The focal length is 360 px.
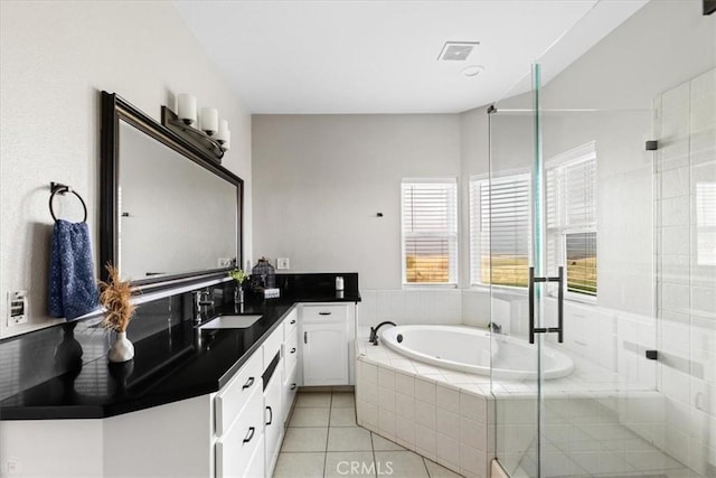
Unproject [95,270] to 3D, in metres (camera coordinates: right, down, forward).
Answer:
(-1.01, 0.12, 1.37)

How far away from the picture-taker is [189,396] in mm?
1092

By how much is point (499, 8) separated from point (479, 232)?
6.63 ft

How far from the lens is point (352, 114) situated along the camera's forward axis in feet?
12.1

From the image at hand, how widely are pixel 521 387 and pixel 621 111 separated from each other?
139 cm

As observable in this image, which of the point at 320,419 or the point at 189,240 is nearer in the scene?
the point at 189,240

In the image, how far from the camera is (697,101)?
4.12 feet

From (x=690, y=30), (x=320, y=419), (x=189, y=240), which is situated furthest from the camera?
(x=320, y=419)

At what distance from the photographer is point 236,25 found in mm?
2209

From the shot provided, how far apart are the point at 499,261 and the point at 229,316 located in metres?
1.79

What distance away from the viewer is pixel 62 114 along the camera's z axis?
122 cm

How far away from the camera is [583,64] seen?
5.44ft

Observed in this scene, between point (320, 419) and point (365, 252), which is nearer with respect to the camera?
point (320, 419)

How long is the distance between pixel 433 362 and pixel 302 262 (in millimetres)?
1758

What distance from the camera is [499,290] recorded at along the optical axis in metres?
2.18

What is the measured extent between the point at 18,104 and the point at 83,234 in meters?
0.42

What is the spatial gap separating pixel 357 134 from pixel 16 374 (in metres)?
3.20

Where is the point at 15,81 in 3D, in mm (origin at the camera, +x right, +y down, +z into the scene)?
(-1006, -463, 1049)

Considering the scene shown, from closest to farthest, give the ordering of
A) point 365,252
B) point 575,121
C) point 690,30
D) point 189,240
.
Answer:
point 690,30 < point 575,121 < point 189,240 < point 365,252

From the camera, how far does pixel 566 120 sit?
1.69m

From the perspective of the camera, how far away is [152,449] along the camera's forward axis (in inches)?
42.7

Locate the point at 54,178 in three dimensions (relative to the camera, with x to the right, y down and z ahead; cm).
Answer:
(-101, -20, 119)
